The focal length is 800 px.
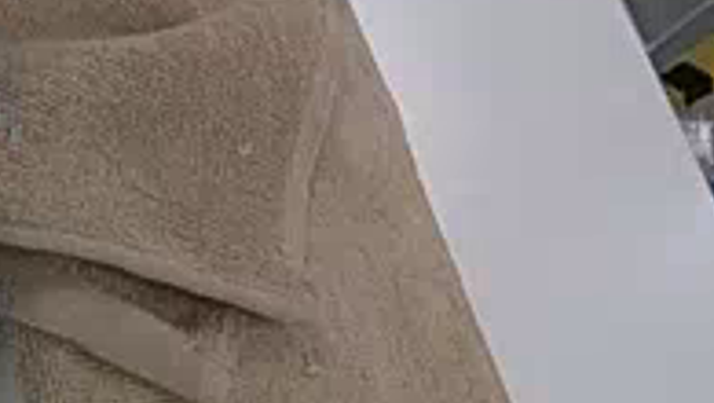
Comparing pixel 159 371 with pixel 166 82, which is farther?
pixel 166 82

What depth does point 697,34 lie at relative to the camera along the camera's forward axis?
2.19 m

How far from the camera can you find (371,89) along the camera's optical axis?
1.100ft

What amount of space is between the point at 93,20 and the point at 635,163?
303mm

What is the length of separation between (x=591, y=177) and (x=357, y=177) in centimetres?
15.7

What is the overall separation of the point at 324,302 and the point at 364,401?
0.04 m

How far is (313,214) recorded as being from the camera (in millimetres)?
283

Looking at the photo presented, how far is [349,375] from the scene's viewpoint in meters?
0.26

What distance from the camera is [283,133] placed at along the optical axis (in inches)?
10.86

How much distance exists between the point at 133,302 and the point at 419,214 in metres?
0.13

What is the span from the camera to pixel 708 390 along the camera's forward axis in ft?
1.26

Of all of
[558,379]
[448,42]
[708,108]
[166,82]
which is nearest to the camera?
[166,82]

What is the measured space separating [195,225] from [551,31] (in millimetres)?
284

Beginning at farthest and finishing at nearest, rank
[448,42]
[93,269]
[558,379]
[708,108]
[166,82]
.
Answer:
1. [708,108]
2. [448,42]
3. [558,379]
4. [166,82]
5. [93,269]

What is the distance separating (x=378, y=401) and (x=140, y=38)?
0.474 ft

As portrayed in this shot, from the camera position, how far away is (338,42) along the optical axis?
0.32 metres

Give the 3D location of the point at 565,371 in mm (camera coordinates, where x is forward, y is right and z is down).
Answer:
(334, 83, 69)

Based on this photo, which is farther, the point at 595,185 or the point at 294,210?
the point at 595,185

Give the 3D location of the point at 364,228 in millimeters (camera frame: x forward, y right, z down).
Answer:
(298, 2, 10)

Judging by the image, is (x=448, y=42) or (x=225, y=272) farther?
(x=448, y=42)

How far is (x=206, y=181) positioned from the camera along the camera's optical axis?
25.4cm

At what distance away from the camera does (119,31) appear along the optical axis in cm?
25.9

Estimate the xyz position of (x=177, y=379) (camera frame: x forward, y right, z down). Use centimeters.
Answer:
(22.6, -5.2, 5.2)
